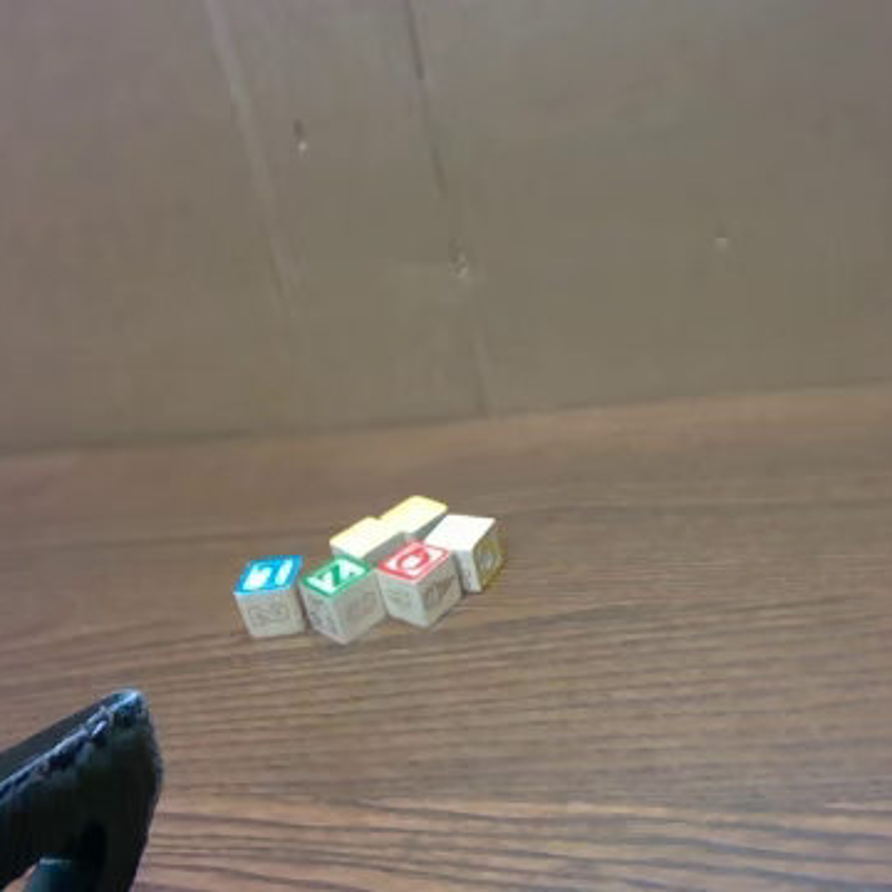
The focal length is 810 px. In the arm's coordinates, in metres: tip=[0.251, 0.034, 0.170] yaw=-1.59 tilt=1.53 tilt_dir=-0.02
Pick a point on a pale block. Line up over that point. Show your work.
Pale block: at (340, 593)
Going straight down, the gripper lands: below the picture
Gap right in the picture: about -0.128 m
Gap up in the picture: about 0.259 m
Picture right, in the arm's axes = (cos(yaw), sin(yaw)) = (cos(-1.59), sin(-1.59)) = (-0.019, -1.000)
Picture up, in the arm's axes = (-sin(yaw), cos(yaw)) = (1.000, -0.019)
Move = gap right * picture right + gap up * picture up = -0.128 * (-0.019, -1.000) + 0.259 * (1.000, -0.019) = (0.261, 0.123) m
New position = tip + move = (0.251, 0.034) + (0.261, 0.123) = (0.512, 0.157) m
Distance to move = sqrt(0.261^2 + 0.123^2) = 0.289 m
Lined up already (within 0.02 m)? 0.289 >= 0.02, so no
